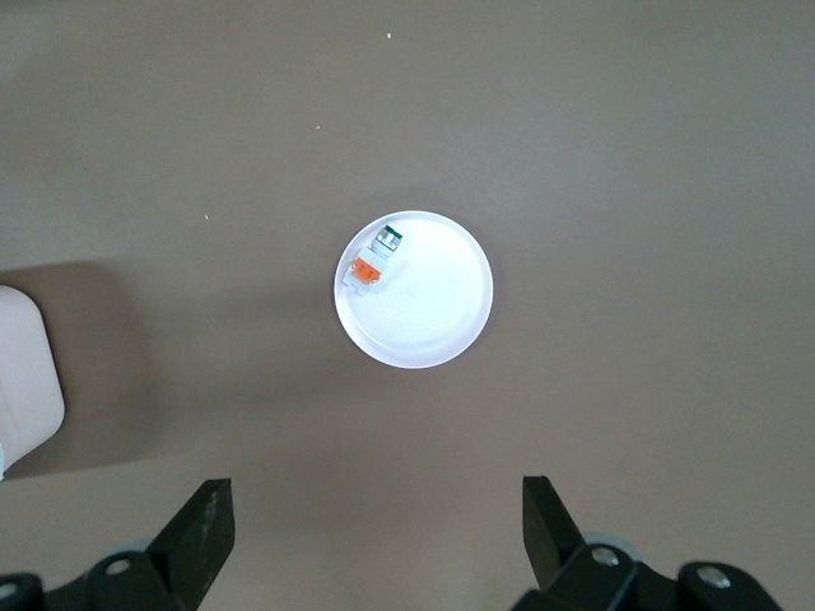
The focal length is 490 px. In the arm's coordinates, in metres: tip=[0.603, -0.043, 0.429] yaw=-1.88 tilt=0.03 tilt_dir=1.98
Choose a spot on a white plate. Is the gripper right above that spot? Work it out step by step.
White plate: at (423, 315)
Going straight down, the gripper lands at: (405, 308)
Offset right in the picture ≈ 0.020 m
Offset up in the picture ≈ -0.008 m
Picture right, in the arm's axes = (cos(yaw), sin(yaw)) = (cos(-1.88), sin(-1.88)) = (-0.304, -0.953)
Picture up, in the arm's axes = (-sin(yaw), cos(yaw)) = (0.953, -0.304)
Move = offset right × picture right + offset up × picture up = 0.020 × (-0.304, -0.953) + (-0.008) × (0.953, -0.304) = (-0.014, -0.017) m
Target = tip + move = (0.603, -0.043) + (-0.014, -0.017) = (0.589, -0.060) m
Distance to move = √((-0.014)² + (-0.017)²) = 0.022 m
Lined up (within 0.02 m)? 0.022 ≥ 0.02, so no
